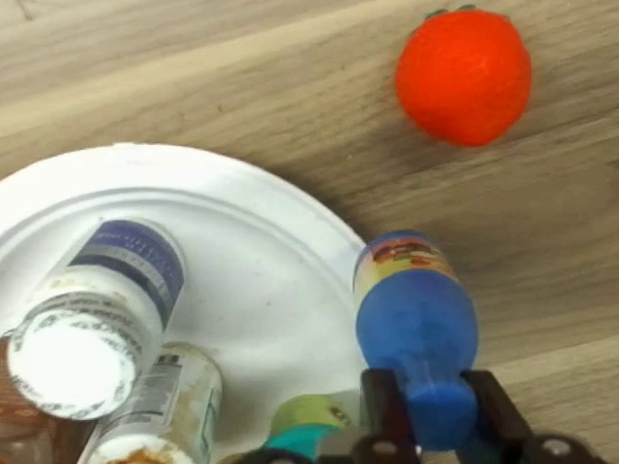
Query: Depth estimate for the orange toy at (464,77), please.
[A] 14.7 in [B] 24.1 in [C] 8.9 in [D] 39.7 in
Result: [C]
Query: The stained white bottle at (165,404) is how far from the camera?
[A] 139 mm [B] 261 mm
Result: [B]
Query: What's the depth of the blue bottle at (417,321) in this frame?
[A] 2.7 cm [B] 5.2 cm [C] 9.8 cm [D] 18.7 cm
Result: [D]
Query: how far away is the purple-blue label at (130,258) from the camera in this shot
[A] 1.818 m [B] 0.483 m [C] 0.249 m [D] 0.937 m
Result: [C]
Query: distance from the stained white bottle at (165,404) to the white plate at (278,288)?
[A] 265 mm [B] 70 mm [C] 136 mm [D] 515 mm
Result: [B]
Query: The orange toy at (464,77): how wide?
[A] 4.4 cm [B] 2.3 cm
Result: [A]
